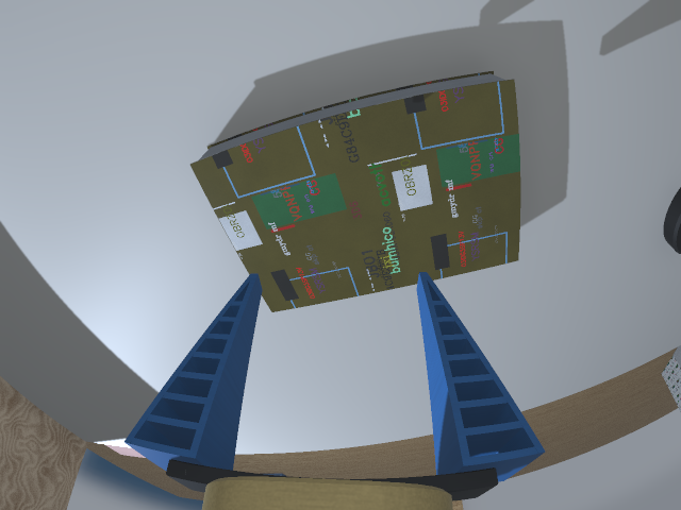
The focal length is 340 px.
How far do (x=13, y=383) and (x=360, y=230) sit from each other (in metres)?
0.898

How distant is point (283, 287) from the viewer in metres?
0.245

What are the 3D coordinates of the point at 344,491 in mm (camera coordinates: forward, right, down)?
(61, 1, 50)

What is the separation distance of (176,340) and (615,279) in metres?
0.479

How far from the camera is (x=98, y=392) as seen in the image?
452 mm

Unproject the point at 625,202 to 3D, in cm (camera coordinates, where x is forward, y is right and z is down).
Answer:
(22.7, 24.9, -4.6)

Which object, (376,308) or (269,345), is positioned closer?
(376,308)

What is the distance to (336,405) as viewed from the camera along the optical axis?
415 mm

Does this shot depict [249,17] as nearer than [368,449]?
Yes

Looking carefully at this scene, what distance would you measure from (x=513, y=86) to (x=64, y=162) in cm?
32.3

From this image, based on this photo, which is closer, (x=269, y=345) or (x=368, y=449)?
(x=269, y=345)

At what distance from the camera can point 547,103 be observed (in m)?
0.186

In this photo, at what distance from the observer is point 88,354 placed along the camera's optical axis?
377 millimetres

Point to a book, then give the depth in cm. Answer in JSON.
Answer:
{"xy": [372, 190], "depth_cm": 19.7}

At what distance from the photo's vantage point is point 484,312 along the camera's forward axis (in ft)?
1.005

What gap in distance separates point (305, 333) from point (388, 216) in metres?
0.165

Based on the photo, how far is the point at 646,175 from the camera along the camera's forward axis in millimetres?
209

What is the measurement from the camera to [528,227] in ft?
0.809
